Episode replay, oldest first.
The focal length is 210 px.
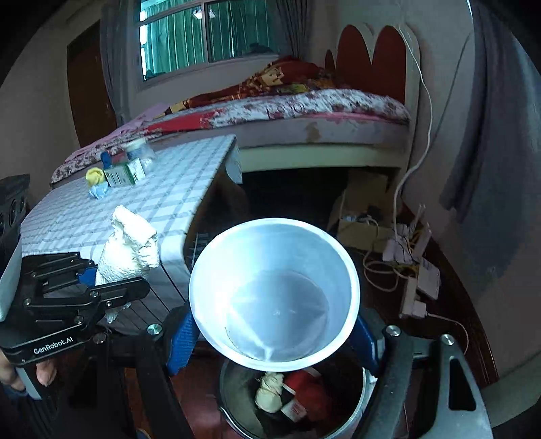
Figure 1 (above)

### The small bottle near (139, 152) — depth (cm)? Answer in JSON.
{"estimate_cm": 43.2}

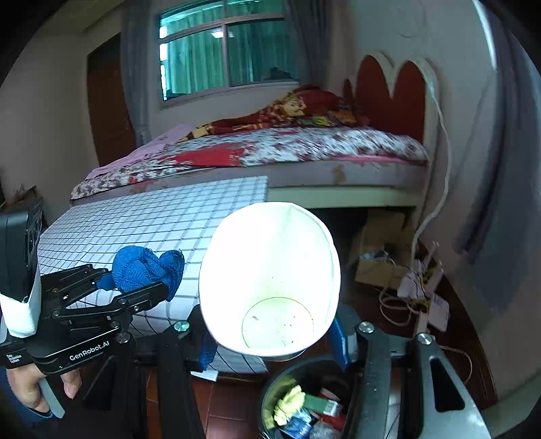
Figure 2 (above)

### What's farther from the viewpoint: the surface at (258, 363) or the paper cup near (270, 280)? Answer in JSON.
{"estimate": "surface at (258, 363)"}

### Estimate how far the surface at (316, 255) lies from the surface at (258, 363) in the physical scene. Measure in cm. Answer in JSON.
{"estimate_cm": 33.2}

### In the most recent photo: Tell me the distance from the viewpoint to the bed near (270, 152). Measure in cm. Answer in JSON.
{"estimate_cm": 72.6}

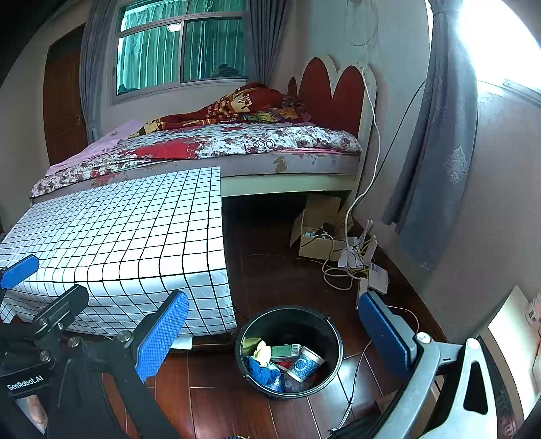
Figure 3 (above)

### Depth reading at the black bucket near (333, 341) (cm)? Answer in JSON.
{"estimate_cm": 44.0}

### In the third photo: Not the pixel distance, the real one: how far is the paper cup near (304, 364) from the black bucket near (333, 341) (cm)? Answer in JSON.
{"estimate_cm": 9.5}

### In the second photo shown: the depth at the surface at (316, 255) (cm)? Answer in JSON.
{"estimate_cm": 10.5}

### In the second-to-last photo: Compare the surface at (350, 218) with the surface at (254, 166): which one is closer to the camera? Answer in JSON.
{"estimate": "surface at (254, 166)"}

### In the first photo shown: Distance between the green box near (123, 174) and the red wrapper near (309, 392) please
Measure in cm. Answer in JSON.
{"estimate_cm": 65.8}

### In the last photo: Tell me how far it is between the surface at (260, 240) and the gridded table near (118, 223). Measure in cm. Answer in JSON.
{"estimate_cm": 74.2}

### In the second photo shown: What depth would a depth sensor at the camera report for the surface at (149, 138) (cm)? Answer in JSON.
{"estimate_cm": 193.9}

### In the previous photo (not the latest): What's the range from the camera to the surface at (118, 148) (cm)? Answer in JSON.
{"estimate_cm": 195.8}

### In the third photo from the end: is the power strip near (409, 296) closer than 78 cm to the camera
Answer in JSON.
{"estimate": true}

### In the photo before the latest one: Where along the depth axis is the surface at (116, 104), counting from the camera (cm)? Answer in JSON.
{"estimate_cm": 163.0}

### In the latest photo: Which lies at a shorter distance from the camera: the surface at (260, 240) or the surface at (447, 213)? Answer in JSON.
{"estimate": "surface at (447, 213)"}

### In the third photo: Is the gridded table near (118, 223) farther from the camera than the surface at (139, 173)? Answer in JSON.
{"estimate": false}

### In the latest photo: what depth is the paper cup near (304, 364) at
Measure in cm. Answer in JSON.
{"estimate_cm": 43.7}

